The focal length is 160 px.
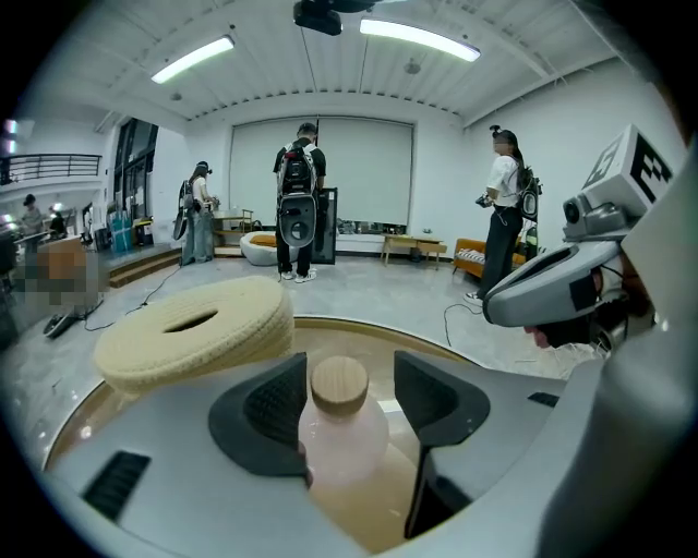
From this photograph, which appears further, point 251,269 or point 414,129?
point 414,129

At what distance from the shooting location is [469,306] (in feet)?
4.460

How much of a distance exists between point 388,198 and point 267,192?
7.720 feet

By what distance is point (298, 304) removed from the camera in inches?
49.55

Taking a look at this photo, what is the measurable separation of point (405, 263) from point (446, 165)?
2142mm

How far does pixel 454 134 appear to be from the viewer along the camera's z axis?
235.5cm

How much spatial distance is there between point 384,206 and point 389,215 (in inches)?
7.86

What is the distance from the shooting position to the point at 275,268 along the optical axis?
2132 mm

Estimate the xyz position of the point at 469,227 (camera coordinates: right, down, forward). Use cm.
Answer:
(247.6, -96.5, 288.9)

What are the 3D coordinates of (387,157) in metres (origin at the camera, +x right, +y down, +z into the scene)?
(0.734, -2.223, 2.715)

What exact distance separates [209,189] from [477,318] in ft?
15.213

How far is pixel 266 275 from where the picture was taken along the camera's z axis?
1.866 meters

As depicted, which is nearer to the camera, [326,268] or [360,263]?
[326,268]

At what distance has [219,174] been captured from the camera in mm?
2466

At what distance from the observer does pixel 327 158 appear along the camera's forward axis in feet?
8.853

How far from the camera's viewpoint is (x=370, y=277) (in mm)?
2014

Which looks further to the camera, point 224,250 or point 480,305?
point 224,250
